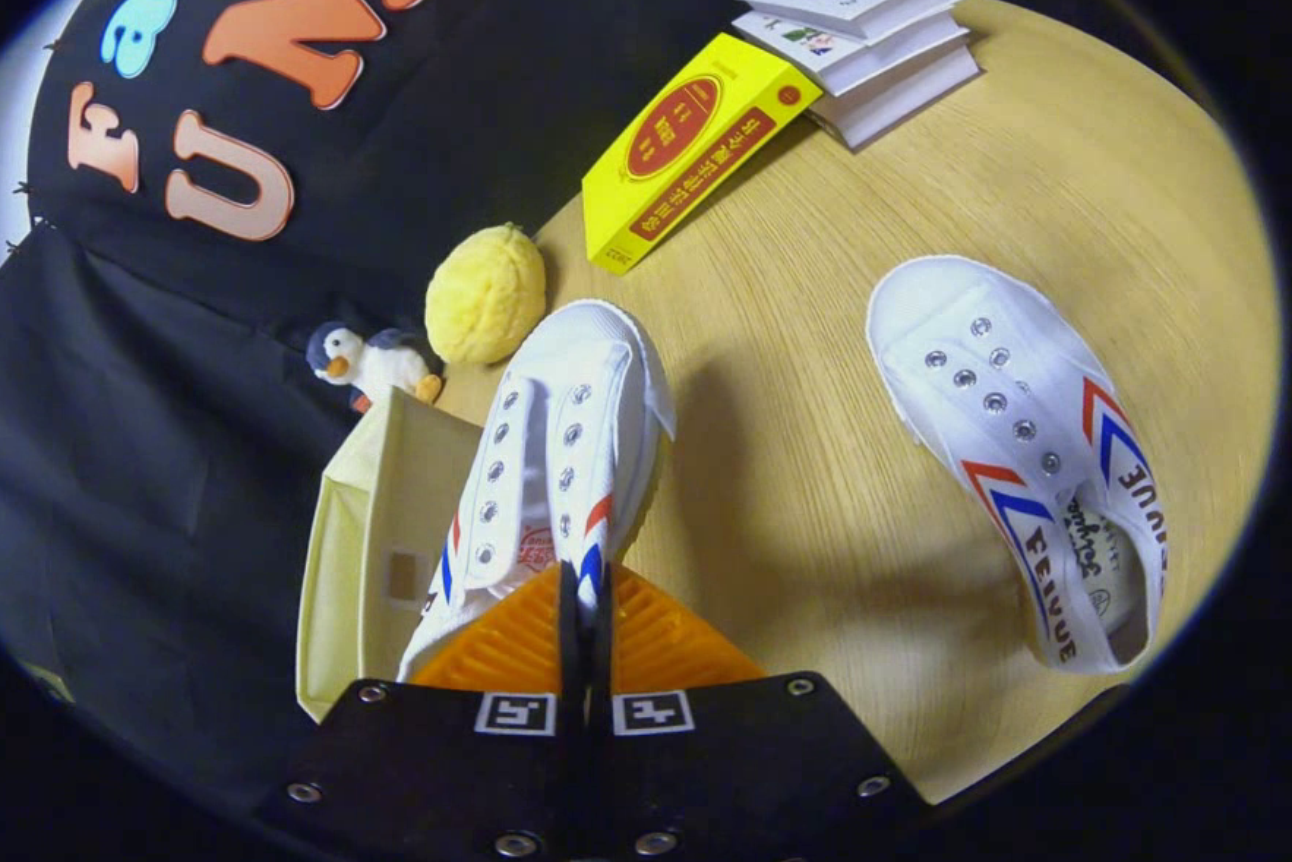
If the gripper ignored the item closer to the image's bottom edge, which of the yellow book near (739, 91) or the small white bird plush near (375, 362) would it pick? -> the yellow book
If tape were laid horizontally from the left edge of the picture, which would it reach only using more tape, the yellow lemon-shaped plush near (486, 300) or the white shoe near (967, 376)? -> the white shoe
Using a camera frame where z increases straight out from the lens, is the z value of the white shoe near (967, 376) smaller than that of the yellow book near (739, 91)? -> yes
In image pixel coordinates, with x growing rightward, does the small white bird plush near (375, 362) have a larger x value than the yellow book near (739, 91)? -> no
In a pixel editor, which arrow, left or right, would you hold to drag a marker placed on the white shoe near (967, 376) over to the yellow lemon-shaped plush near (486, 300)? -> left
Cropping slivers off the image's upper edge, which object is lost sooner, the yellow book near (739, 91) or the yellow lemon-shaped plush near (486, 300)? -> the yellow book
